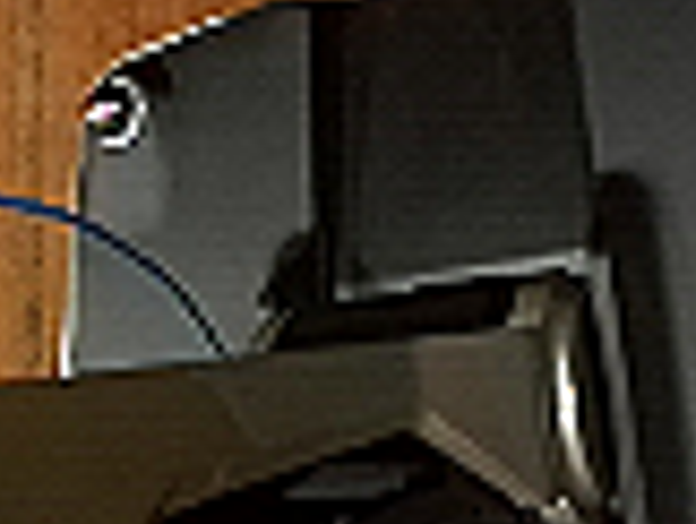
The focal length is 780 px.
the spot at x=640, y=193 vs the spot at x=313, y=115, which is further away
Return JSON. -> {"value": "spot at x=313, y=115"}
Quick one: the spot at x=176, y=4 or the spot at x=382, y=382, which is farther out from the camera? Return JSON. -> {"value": "spot at x=176, y=4"}
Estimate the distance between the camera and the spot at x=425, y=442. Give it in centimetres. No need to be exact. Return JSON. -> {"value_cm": 29}
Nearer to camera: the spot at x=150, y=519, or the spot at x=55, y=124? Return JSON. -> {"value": "spot at x=150, y=519"}
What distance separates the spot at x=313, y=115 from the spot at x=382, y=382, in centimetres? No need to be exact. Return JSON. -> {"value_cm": 31}
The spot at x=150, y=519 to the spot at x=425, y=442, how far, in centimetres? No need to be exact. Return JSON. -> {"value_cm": 14}
